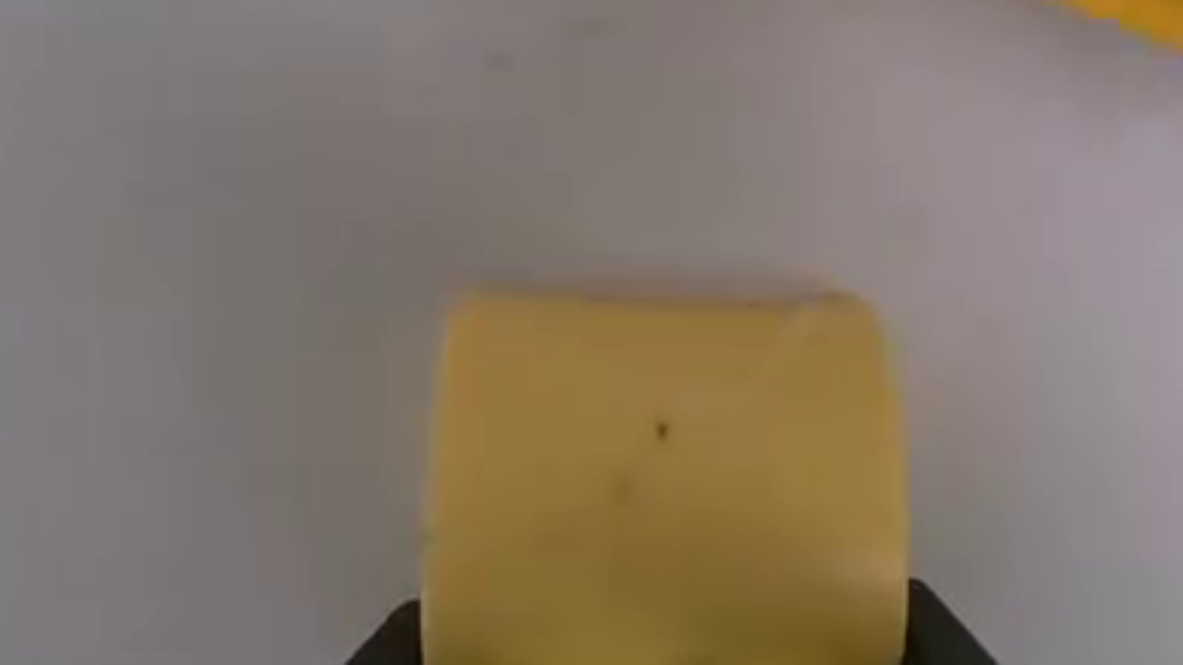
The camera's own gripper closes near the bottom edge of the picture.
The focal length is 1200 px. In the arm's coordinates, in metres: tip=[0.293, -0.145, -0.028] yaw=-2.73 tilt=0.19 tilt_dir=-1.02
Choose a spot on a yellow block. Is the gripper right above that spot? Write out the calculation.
Yellow block: at (669, 565)
Where the gripper would land: (663, 657)
Error right in the image ≈ 0.000 m
Error up in the image ≈ 0.018 m
Image right, in the arm's axes = (cos(yaw), sin(yaw)) = (cos(-2.73), sin(-2.73)) = (-0.916, -0.400)
Image up, in the arm's axes = (-sin(yaw), cos(yaw)) = (0.400, -0.916)
Move = error right × image right + error up × image up = 0.000 × (-0.916, -0.400) + 0.018 × (0.400, -0.916) = (0.007, -0.016) m
Goal = tip + move = (0.293, -0.145) + (0.007, -0.016) = (0.300, -0.161) m
Distance to move = √(0.007² + (-0.016)²) = 0.017 m
Lined up (within 0.02 m)? 0.017 < 0.02, so yes
